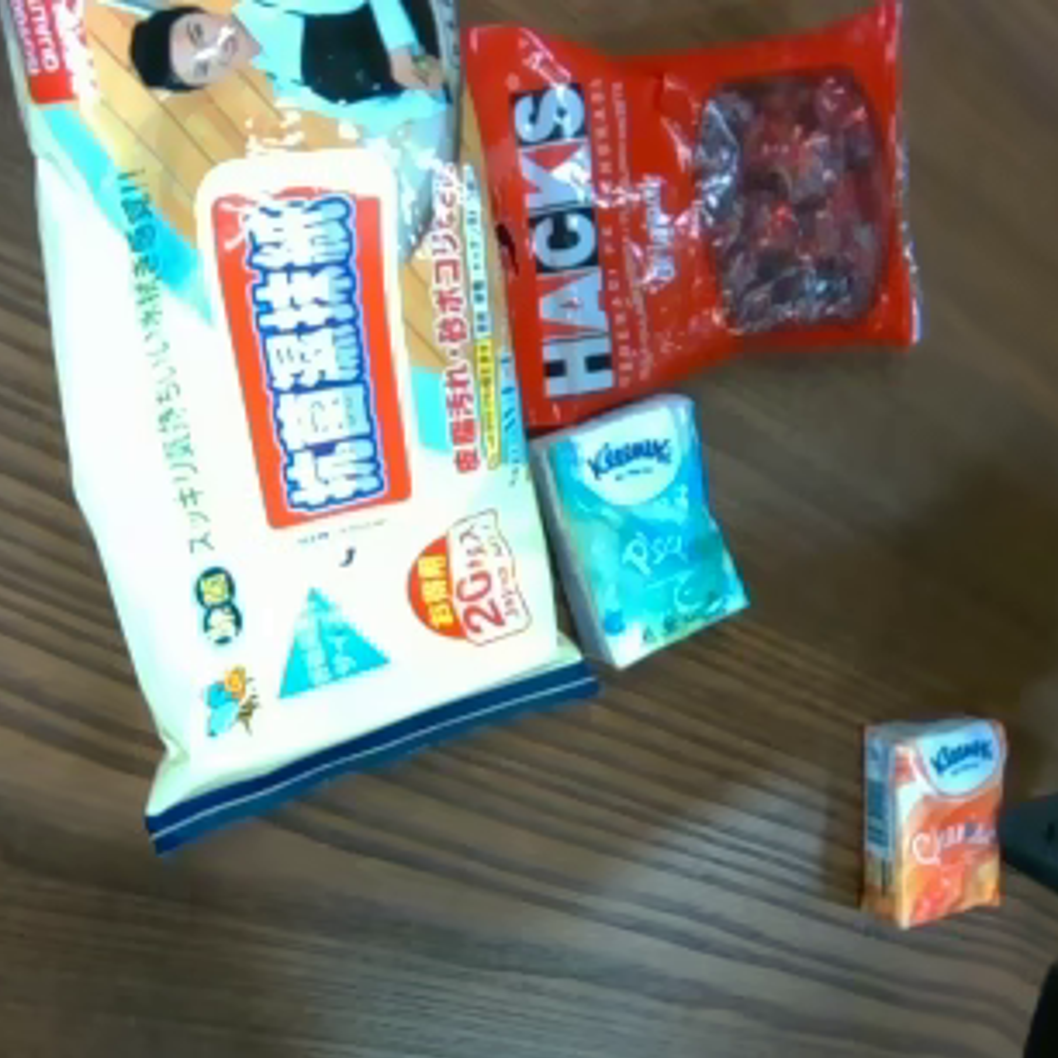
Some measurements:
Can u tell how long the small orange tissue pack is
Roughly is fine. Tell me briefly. Around 77 mm long.
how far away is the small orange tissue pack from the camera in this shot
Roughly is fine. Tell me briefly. Its depth is about 417 mm.
